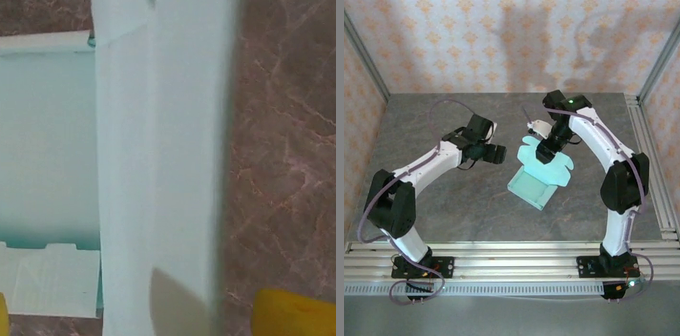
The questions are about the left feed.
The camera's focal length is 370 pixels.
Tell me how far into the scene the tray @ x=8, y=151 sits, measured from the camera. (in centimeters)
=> I'd estimate 22.9cm.
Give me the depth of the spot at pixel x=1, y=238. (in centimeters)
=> Maybe 24.2cm.
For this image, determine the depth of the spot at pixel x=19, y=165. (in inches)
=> The camera is 9.1in from the spot at pixel x=19, y=165.
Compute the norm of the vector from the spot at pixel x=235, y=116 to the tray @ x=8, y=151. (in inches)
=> It comes to 5.6in.
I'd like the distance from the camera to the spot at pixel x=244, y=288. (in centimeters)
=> Estimated at 25.2cm.
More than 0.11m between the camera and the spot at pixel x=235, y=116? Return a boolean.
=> True
